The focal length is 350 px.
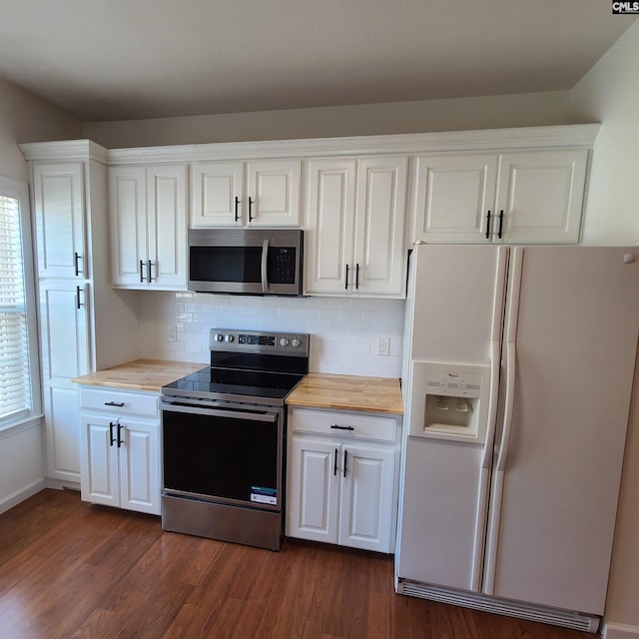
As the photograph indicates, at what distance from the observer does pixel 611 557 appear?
5.15ft

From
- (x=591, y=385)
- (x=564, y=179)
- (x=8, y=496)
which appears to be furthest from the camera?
(x=8, y=496)

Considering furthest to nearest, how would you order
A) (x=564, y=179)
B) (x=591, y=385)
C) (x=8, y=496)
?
(x=8, y=496), (x=564, y=179), (x=591, y=385)

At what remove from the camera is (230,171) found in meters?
2.22

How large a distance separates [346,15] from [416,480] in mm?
2159

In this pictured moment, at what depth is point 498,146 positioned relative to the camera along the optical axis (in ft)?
6.33

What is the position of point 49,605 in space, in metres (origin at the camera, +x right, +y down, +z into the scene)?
(-1.28, 1.36, 1.66)

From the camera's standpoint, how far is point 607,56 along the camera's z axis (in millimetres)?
1761

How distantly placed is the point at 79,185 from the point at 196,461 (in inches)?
75.5

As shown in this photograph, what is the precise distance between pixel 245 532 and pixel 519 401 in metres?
1.67

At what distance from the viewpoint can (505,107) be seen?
7.20 ft

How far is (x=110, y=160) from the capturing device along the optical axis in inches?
92.9

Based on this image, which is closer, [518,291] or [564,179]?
[518,291]

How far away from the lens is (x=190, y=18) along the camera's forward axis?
5.23 feet

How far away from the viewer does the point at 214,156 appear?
7.30 ft

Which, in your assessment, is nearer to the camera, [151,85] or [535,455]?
[535,455]

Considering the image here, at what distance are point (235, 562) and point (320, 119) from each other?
110 inches

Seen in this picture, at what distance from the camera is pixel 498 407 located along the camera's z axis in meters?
1.56

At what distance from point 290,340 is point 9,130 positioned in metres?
2.25

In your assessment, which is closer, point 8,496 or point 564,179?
point 564,179

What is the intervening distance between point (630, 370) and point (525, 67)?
1.66m

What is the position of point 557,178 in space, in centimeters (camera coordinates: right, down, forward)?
(130, -77, 190)

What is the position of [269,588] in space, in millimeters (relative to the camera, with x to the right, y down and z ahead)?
(-257, 1372, 1777)
